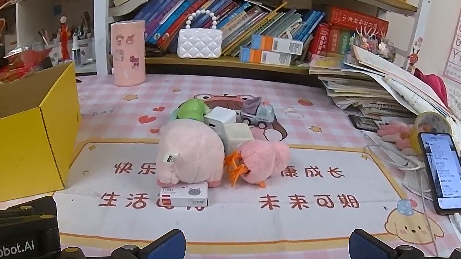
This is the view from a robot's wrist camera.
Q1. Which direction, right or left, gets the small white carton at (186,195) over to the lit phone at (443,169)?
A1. right

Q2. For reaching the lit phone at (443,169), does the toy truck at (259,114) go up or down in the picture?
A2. down

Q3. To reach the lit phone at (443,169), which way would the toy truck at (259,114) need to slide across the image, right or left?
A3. right

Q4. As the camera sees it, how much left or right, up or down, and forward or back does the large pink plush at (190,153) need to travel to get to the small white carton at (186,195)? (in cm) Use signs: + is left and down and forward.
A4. (1.0, 4.5, 2.0)

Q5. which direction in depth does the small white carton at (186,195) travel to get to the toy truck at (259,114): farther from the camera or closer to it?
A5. farther

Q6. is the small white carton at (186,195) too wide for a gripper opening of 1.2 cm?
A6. yes

